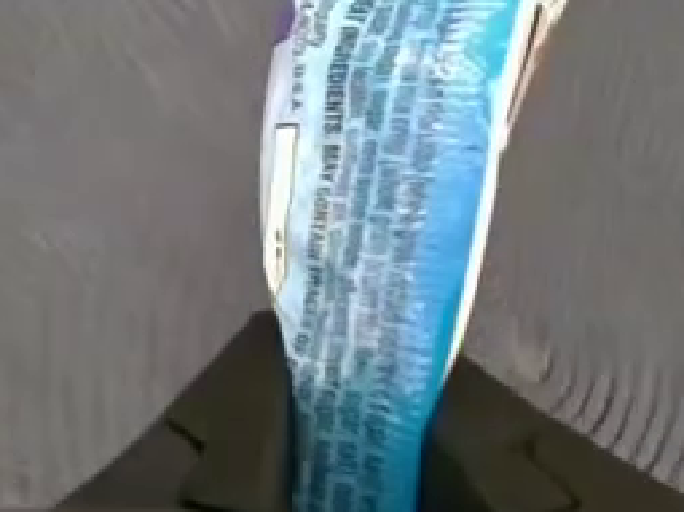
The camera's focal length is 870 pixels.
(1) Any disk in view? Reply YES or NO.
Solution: NO
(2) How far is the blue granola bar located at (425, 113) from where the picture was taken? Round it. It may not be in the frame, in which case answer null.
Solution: about 4in
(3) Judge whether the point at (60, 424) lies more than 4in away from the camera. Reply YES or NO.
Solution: YES
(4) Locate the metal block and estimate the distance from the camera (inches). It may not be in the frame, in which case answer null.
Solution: null
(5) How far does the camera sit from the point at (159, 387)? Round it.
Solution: about 7in
